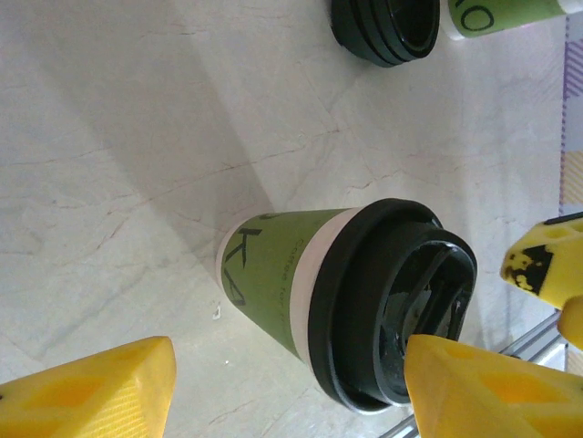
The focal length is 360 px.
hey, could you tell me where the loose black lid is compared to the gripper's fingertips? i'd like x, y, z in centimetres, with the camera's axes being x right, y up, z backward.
6.5, 16.1, -13.9
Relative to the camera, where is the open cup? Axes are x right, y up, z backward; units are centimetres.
18.5, 17.7, -30.4
